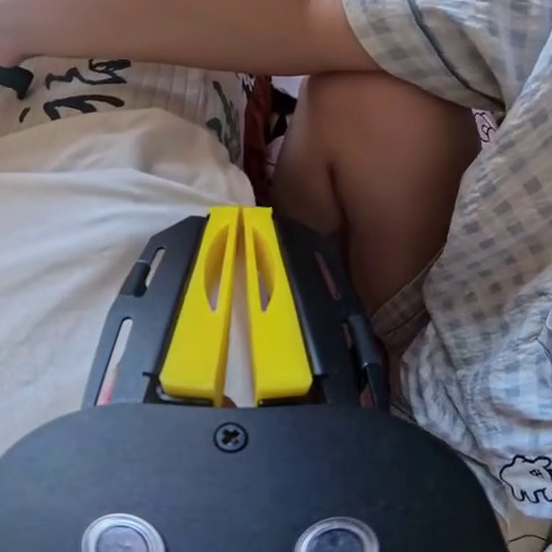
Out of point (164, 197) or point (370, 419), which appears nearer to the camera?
point (370, 419)

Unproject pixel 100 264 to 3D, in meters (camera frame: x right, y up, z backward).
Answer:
(-0.110, 0.003, -0.169)

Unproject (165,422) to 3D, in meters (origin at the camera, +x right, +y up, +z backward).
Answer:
(-0.020, -0.029, -0.054)

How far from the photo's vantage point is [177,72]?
25.6 centimetres

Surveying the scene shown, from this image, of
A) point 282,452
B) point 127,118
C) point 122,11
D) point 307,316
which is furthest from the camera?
point 127,118

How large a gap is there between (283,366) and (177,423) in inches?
1.12

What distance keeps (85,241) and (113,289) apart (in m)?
0.040

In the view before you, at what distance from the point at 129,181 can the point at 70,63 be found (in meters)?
0.215

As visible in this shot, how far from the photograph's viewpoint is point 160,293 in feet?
0.273

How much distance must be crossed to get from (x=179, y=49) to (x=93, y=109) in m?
0.110

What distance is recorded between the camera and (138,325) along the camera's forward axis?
2.95 inches

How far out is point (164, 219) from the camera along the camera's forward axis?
182 mm

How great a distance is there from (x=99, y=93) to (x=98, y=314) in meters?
0.217

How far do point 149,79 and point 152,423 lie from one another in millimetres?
310

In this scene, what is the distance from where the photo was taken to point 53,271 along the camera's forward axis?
16.2 cm

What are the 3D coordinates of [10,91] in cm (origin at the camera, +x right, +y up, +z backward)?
(-31.0, 19.5, -21.1)

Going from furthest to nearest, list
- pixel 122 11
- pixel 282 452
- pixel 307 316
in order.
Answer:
1. pixel 122 11
2. pixel 307 316
3. pixel 282 452

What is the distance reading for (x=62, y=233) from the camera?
0.169 m

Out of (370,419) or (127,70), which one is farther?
(127,70)

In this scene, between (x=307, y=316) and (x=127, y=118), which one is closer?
(x=307, y=316)

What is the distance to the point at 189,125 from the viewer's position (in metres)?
0.220

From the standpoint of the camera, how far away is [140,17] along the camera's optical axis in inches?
5.56

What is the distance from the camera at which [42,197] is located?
0.172 meters
